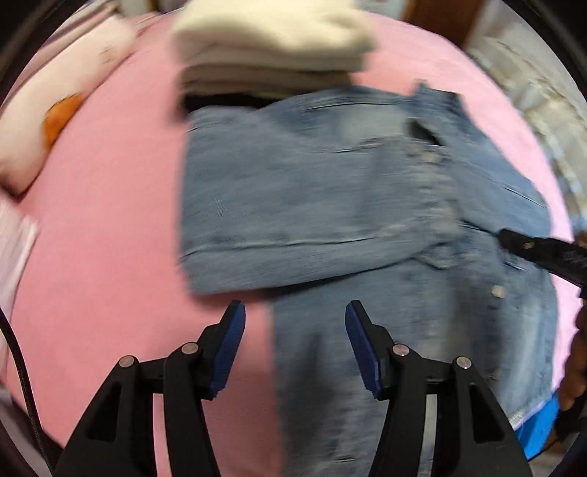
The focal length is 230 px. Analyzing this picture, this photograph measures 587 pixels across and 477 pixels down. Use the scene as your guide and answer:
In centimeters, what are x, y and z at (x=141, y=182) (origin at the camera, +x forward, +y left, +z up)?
(18.7, 15.5, 6.9)

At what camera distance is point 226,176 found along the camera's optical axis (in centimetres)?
16.7

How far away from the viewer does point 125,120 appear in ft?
0.717

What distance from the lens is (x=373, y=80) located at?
0.284 metres

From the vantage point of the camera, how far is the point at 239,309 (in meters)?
0.105

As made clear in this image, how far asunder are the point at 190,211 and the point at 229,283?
0.062 metres

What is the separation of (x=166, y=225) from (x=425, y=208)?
23.3cm

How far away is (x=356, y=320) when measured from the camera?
0.096 metres

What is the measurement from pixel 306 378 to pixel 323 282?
69 mm

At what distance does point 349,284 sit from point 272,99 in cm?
22.2

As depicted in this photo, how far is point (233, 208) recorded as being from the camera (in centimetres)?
15.9

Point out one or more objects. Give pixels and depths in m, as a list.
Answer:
- pink bed sheet (110, 220): 0.171 m
- light blue denim jacket (312, 191): 0.176 m

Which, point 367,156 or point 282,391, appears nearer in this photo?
point 282,391

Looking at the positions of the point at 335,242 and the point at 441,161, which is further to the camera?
the point at 441,161

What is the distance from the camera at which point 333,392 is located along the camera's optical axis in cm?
13.0

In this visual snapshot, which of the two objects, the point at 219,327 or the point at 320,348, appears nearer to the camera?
the point at 219,327

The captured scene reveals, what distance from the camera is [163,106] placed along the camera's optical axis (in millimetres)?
226

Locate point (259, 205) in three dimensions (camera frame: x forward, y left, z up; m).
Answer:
(0.163, 0.025, 0.032)
